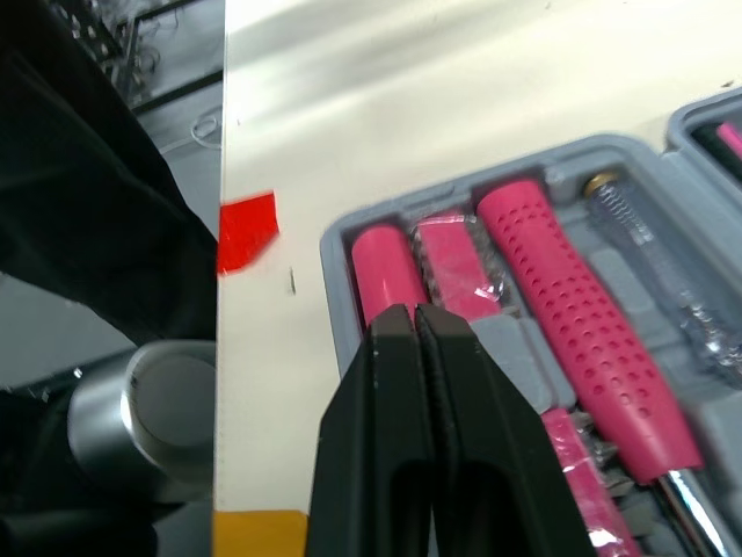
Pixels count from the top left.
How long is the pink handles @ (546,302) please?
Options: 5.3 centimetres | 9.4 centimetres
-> 9.4 centimetres
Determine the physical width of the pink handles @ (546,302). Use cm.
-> 2.1 centimetres
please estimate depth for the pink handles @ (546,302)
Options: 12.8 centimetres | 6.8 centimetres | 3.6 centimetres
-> 12.8 centimetres
